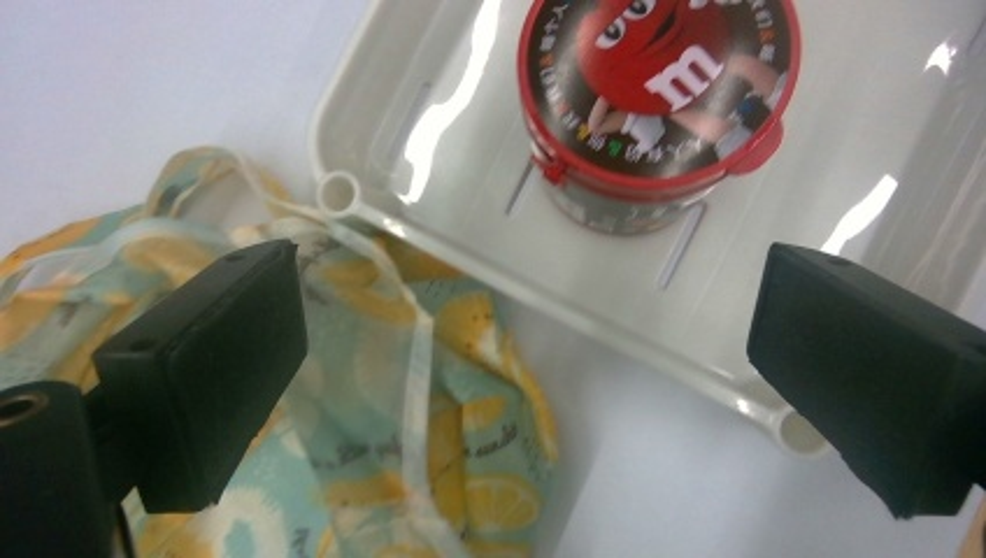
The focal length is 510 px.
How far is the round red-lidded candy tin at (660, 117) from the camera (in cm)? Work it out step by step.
True size ≈ 5.7 cm
Edge pixels: (526, 117), (780, 117)
Size in pixels = 780 − 526 = 254 px
Depth = focal length × true size ÷ size in pixels = 510 × 5.7 ÷ 254 = 11.4 cm
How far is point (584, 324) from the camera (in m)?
0.157
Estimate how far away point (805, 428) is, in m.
0.145
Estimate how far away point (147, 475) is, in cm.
6.4
